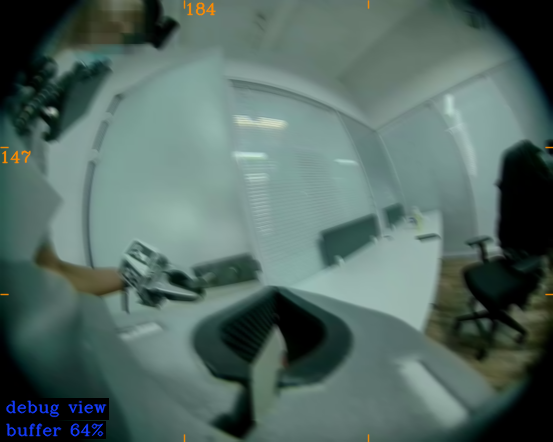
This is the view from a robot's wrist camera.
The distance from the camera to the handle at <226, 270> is 30.5 centimeters.
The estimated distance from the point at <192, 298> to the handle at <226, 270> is 10.5 centimeters.
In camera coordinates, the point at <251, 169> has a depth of 68.6 centimeters.
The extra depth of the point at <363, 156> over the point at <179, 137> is 73.1 centimeters.
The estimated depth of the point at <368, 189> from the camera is 116.2 centimeters.
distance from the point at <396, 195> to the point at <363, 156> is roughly 89.7 centimeters
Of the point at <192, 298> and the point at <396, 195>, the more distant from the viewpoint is the point at <396, 195>.
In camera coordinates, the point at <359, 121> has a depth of 143.6 centimeters.
